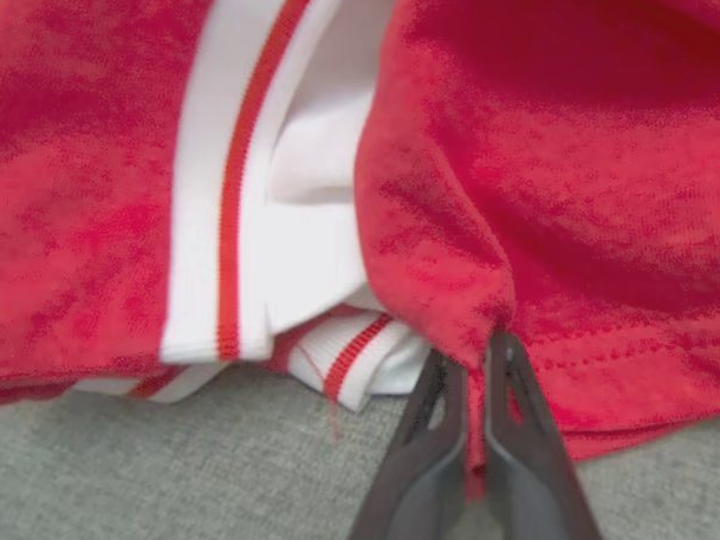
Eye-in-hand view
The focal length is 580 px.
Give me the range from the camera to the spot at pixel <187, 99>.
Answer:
3.9 inches from the camera.
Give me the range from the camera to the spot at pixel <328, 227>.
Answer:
4.0 inches from the camera.
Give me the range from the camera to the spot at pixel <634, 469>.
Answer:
3.5 inches from the camera.
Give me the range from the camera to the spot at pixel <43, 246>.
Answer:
3.8 inches from the camera.
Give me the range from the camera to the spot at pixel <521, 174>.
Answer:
3.4 inches from the camera.
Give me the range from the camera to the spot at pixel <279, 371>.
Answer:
4.5 inches from the camera.
